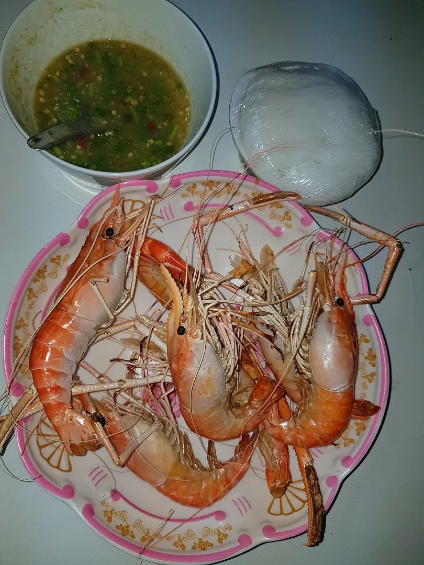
Edge to edge, the white rice in plastic bag @ (306, 130) spans 4 inches.
The cooked shrimp @ (79, 323) sits 13 inches from the camera.
From the lens, the metal spoon @ (63, 132) is about 13 inches away.
